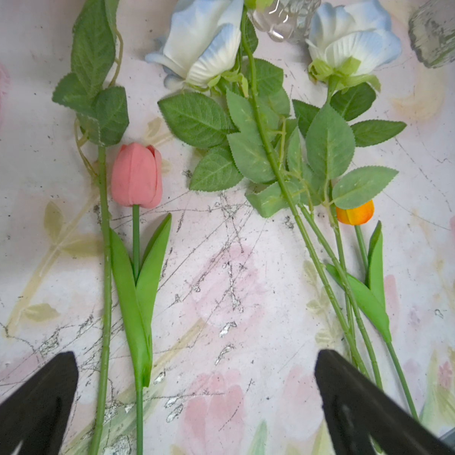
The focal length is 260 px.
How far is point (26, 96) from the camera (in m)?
0.180
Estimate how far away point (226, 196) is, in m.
0.231
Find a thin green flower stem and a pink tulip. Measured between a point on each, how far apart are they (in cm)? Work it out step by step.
Thin green flower stem: pixel (265, 141), depth ≈ 21.6 cm
Pink tulip: pixel (136, 184), depth ≈ 17.1 cm
Offset across the image ≈ 10.6 cm
Depth offset = 21.6 − 17.1 = 4.5 cm
Distance = √(offset across the image² + depth offset²) = √(10.6² + 4.5²) = 11.5 cm
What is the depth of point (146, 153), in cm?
17.6
